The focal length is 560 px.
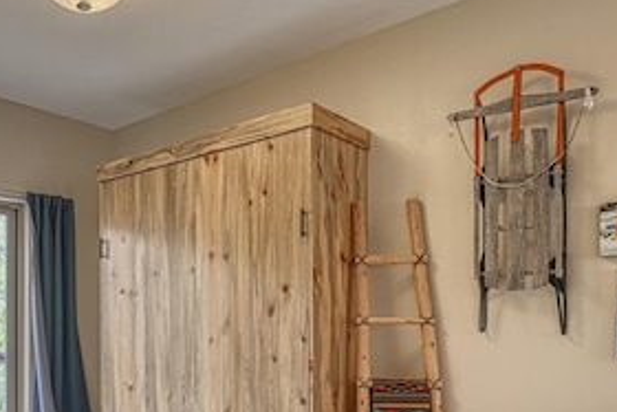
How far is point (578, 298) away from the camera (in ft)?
8.37

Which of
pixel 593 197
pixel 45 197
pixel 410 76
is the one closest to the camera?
pixel 593 197

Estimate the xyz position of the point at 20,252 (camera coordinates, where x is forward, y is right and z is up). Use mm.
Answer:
(3671, -2064, -318)

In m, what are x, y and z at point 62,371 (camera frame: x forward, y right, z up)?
(3.68, -1.79, -1.20)

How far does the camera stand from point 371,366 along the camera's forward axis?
2931 millimetres

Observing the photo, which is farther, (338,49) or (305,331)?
(338,49)

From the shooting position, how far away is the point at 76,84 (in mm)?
3525

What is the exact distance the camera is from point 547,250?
260cm

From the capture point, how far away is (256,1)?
2.79 m

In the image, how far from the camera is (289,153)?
2.78m

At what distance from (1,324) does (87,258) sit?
32.4 inches

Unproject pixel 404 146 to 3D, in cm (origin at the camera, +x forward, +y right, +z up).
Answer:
(305, 43, 27)

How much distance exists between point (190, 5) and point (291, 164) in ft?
2.90

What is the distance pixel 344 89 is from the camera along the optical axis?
3.27 metres

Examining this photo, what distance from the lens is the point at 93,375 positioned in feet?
13.0

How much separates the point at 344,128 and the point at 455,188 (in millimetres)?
589

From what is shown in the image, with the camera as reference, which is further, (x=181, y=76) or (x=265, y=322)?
(x=181, y=76)

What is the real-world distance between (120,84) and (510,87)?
222cm

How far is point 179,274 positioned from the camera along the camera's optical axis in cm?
307

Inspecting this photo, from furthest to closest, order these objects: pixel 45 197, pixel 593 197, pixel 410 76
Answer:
pixel 45 197 → pixel 410 76 → pixel 593 197

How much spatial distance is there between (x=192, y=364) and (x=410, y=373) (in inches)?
44.5

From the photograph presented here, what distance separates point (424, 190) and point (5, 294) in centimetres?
282
